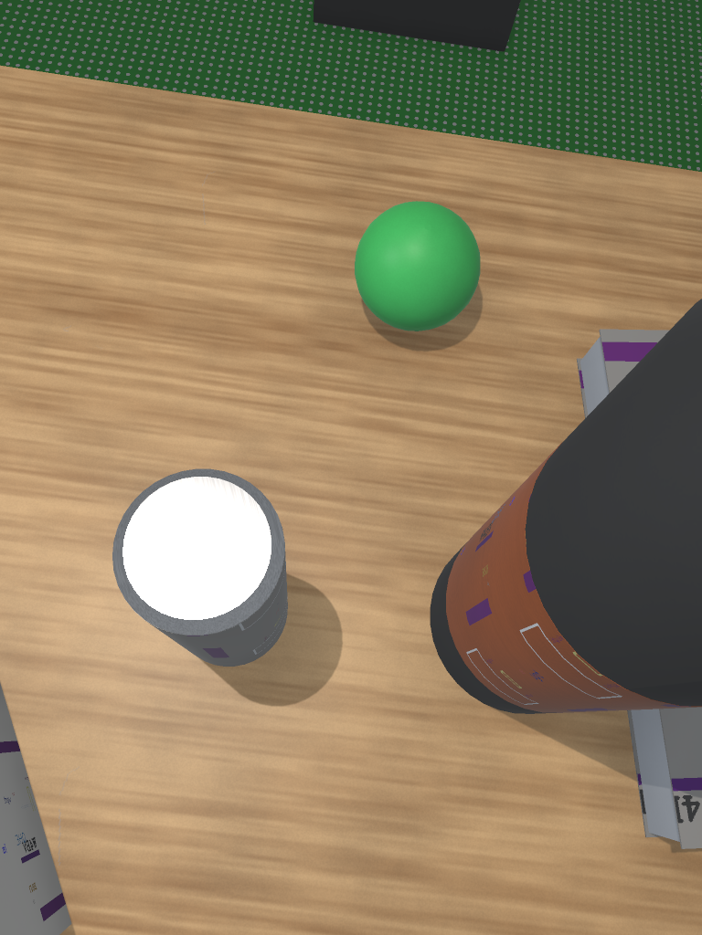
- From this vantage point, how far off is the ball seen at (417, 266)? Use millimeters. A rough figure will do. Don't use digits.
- Three hundred fifty millimetres
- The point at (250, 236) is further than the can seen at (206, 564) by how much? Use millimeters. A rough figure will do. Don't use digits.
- Two hundred millimetres
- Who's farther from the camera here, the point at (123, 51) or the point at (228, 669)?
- The point at (123, 51)
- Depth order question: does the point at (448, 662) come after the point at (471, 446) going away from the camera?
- Nope
